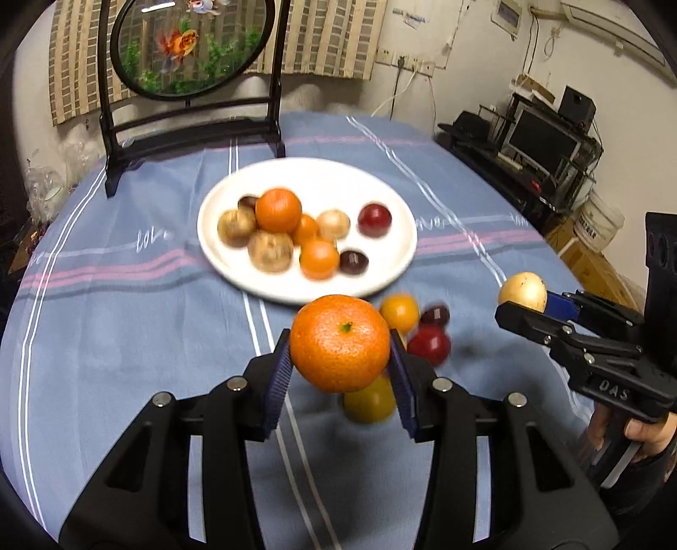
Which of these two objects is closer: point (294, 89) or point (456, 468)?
point (456, 468)

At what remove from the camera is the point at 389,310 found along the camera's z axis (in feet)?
0.726

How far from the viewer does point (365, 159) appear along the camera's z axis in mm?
465

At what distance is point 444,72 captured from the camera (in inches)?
39.51

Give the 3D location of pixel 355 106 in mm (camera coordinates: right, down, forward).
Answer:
(82, -766, 1060)

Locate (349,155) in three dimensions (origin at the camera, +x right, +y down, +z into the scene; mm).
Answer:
(22, -219, 469)

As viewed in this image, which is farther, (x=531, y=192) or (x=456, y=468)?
(x=531, y=192)

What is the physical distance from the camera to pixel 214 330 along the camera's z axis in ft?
0.680

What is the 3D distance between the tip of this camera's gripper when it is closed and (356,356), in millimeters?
37

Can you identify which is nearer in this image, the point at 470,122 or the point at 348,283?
the point at 348,283

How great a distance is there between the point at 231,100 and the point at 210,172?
15.2 centimetres

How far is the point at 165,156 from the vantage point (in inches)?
16.09

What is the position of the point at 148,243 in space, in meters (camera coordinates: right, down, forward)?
(-0.227, -0.030, 0.250)

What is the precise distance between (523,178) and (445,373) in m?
1.084

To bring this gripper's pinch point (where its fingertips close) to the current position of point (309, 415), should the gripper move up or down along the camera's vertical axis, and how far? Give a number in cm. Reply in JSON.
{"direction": "down", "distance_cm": 7.7}

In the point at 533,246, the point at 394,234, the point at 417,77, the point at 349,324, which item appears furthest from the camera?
the point at 417,77

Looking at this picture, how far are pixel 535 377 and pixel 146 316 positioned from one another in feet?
1.361

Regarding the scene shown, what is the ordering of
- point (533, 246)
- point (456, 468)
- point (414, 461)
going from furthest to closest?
point (533, 246)
point (414, 461)
point (456, 468)

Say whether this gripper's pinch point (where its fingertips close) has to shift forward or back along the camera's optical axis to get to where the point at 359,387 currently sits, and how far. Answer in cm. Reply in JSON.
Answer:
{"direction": "back", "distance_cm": 3.3}

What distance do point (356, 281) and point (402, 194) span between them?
20.8 centimetres

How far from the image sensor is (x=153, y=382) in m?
0.161

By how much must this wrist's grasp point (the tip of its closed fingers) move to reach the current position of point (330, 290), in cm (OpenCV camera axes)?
(-0.8, -1.4, 12.2)

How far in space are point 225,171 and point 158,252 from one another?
0.678 feet

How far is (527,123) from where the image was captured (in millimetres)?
1028

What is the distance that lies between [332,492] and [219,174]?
44.5cm

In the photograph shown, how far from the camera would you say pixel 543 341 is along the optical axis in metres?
0.109

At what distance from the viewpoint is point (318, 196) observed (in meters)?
0.356
